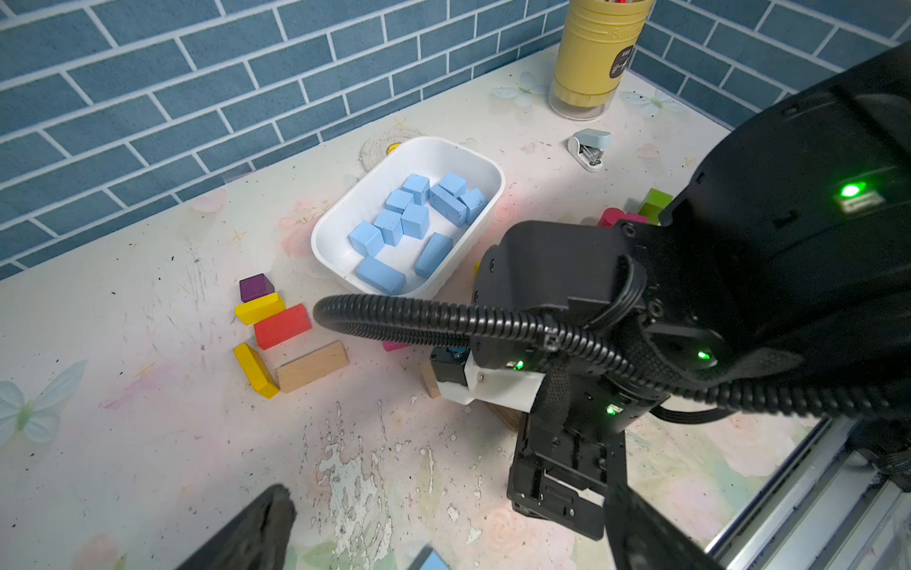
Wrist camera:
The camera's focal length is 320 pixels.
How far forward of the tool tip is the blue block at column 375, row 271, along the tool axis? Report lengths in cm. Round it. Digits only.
31
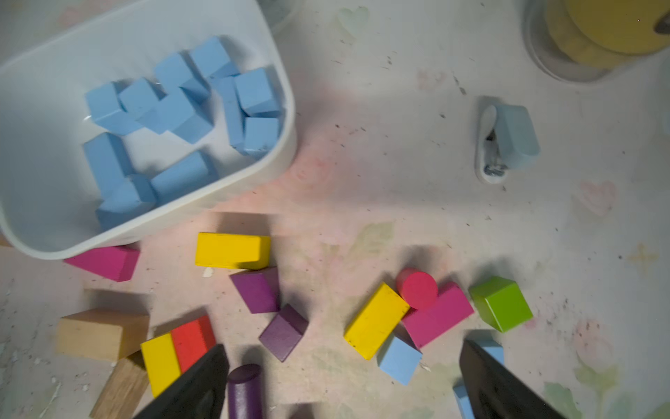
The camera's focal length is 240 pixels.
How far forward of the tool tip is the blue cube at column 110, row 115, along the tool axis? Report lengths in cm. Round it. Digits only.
18
